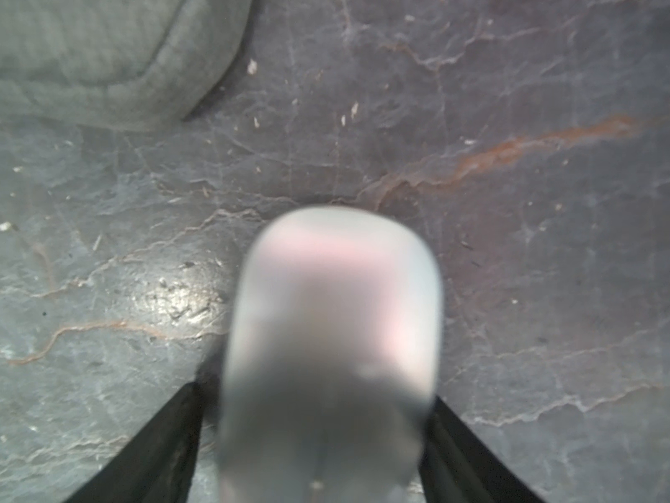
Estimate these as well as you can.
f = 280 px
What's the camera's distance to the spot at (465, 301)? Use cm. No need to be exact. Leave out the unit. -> 10
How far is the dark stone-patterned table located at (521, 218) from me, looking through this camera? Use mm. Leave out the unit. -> 96
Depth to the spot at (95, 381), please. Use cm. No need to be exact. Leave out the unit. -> 9
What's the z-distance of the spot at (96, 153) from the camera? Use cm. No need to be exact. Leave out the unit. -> 8
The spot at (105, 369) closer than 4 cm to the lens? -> No.
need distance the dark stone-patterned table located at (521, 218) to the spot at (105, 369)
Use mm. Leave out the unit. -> 148
